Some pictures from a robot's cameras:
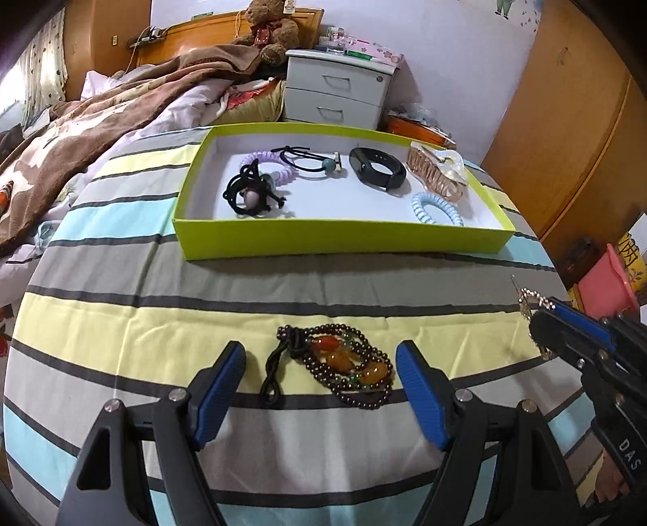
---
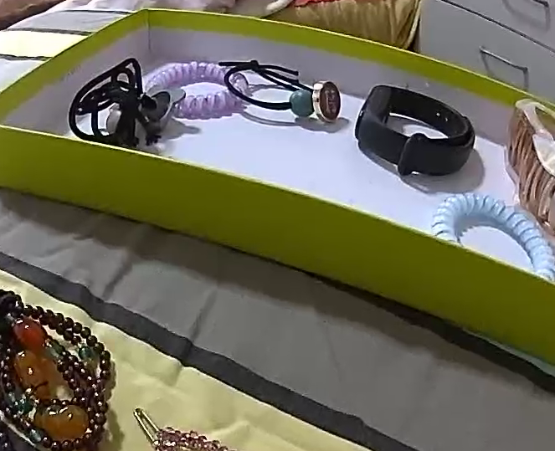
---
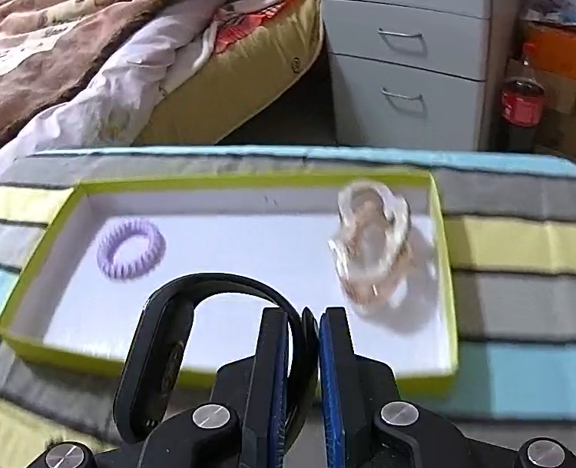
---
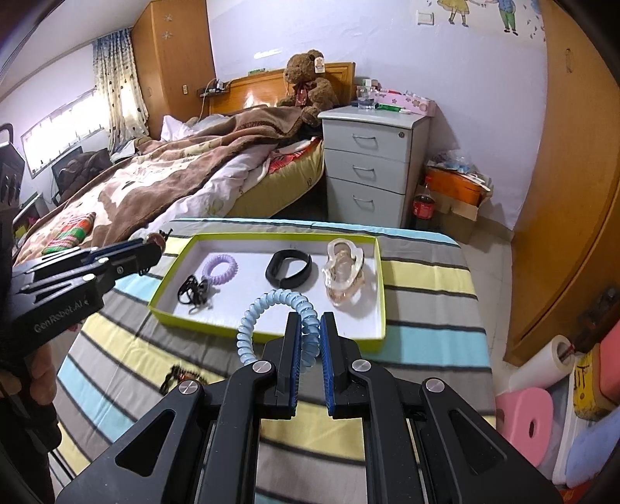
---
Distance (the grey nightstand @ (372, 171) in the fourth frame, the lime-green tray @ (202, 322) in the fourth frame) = 35.6 inches
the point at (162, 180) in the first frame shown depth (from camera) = 7.5 inches
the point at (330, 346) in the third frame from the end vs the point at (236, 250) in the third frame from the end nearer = the point at (330, 346) in the third frame from the end
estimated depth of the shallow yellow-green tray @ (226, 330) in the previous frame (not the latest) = 11.2 inches
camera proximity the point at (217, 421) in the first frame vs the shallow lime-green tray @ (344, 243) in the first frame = the point at (217, 421) in the first frame
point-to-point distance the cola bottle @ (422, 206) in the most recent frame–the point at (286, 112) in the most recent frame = 31.7 inches
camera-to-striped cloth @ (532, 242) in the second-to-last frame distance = 11.8 inches
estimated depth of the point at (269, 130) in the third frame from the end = 9.4 inches
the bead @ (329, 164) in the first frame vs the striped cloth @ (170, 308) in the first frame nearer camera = the striped cloth
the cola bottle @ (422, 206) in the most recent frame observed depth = 38.2 inches
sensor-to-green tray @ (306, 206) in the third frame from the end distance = 6.1 inches
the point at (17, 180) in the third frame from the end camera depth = 7.6 inches
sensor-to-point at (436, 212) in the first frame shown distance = 8.6 inches
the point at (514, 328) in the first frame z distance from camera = 6.1 inches
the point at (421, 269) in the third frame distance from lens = 11.7 inches
